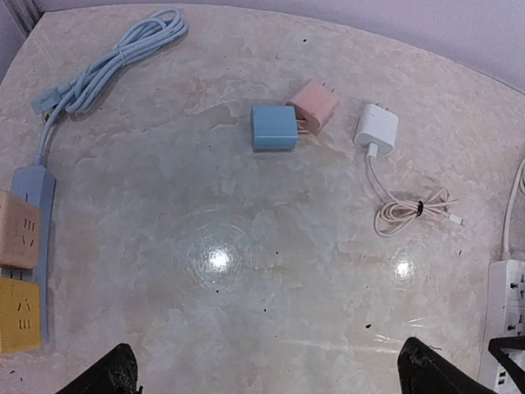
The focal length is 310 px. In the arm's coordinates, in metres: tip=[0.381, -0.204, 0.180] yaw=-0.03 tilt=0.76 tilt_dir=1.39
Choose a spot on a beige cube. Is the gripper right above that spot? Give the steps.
Beige cube: pixel (12, 219)
Where the gripper would land: (239, 324)
Error right in the image ≈ -0.185 m
Error up in the image ≈ 0.071 m
Image right, in the arm's axes = (cos(yaw), sin(yaw)) = (cos(-0.03), sin(-0.03)) = (1.000, -0.030)
Image up, in the arm's axes = (-sin(yaw), cos(yaw)) = (0.030, 1.000)
Move = error right × image right + error up × image up = -0.185 × (1.000, -0.030) + 0.071 × (0.030, 1.000) = (-0.183, 0.077) m
New position = tip + move = (0.381, -0.204) + (-0.183, 0.077) = (0.198, -0.127) m
Distance to move = √((-0.183)² + 0.077²) = 0.199 m
Lined up (within 0.02 m)? 0.199 ≥ 0.02, so no
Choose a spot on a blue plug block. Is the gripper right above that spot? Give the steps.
Blue plug block: pixel (273, 122)
Where the gripper would land: (239, 324)
Error right in the image ≈ 0.031 m
Error up in the image ≈ 0.185 m
Image right, in the arm's axes = (cos(yaw), sin(yaw)) = (cos(-0.03), sin(-0.03)) = (1.000, -0.030)
Image up, in the arm's axes = (-sin(yaw), cos(yaw)) = (0.030, 1.000)
Move = error right × image right + error up × image up = 0.031 × (1.000, -0.030) + 0.185 × (0.030, 1.000) = (0.037, 0.184) m
New position = tip + move = (0.381, -0.204) + (0.037, 0.184) = (0.418, -0.020) m
Distance to move = √(0.037² + 0.184²) = 0.188 m
Lined up (within 0.02 m)? 0.188 ≥ 0.02, so no
